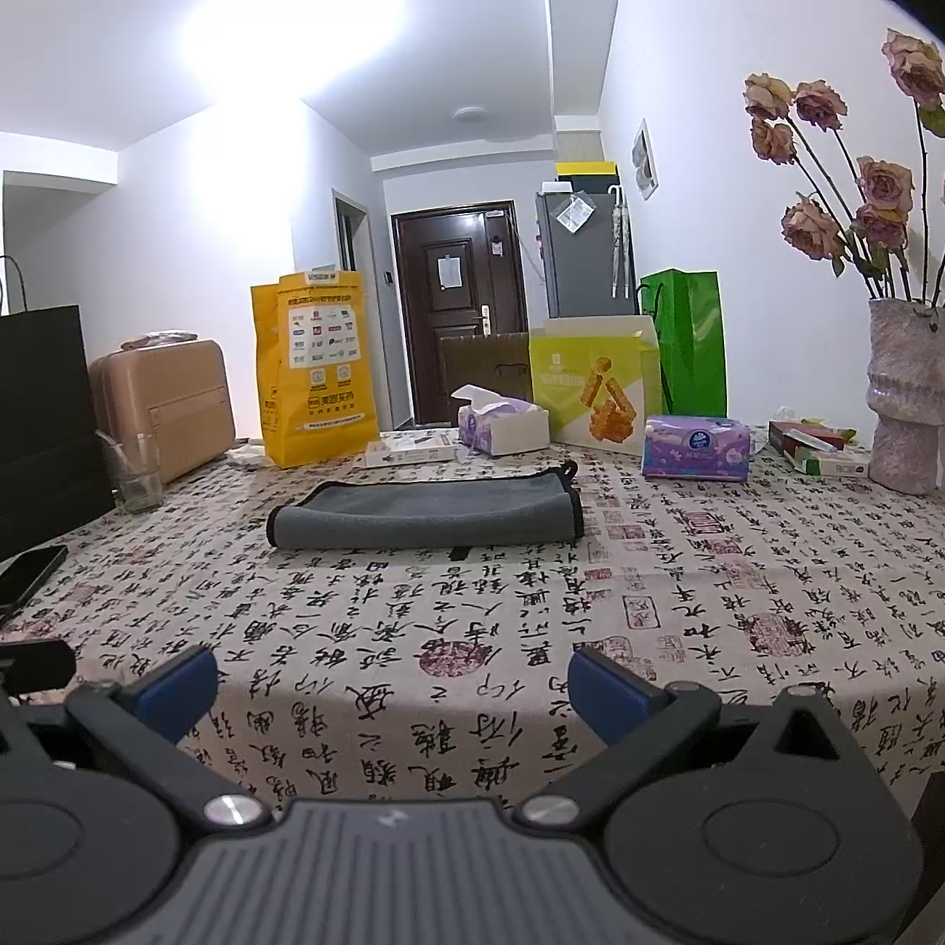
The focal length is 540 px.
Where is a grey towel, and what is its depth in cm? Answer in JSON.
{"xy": [427, 519], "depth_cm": 48.2}
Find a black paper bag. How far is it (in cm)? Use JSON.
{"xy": [8, 428], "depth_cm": 57.2}
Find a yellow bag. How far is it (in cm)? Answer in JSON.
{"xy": [316, 374], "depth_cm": 81.0}
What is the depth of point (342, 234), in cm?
376.4
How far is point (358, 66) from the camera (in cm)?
245.9
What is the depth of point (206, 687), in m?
0.123
